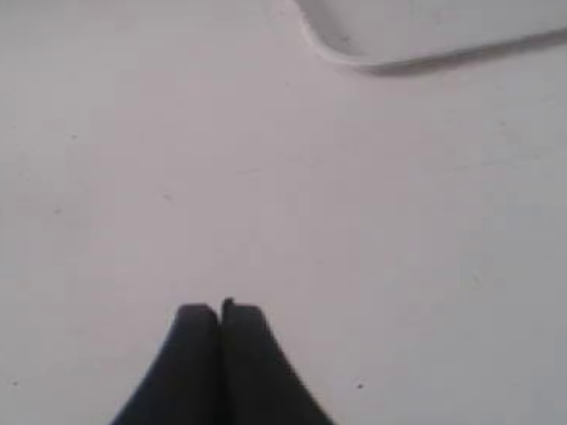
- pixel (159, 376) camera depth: 4 in
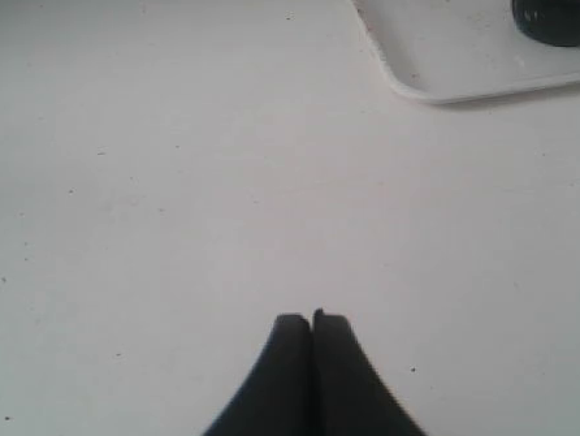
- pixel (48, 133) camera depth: 15 in
